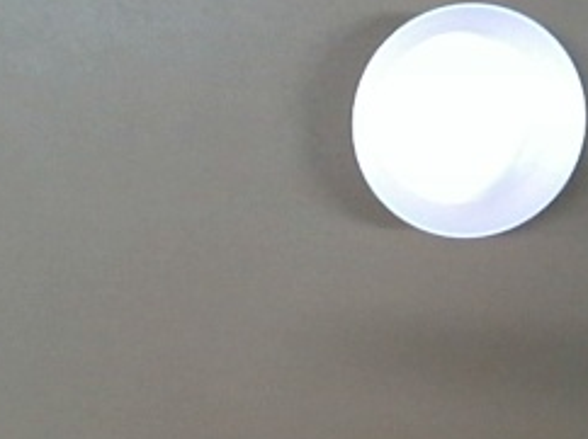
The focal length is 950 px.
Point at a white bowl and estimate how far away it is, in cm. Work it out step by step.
Location: (470, 100)
Opposite edges: (468, 3), (468, 236)
Apparent span = 236 - 3 = 233 px
Physical span ≈ 12.3 cm
Depth = focal length · physical span / apparent span = 950 · 12.3 / 233 = 50.2 cm
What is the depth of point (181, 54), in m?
0.526
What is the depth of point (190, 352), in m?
0.563
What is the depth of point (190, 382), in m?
0.567
